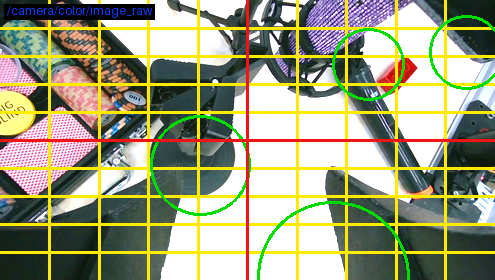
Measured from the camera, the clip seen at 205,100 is 5 inches away.
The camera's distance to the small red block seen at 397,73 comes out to 16 inches.
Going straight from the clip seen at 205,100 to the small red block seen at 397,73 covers 16 inches.
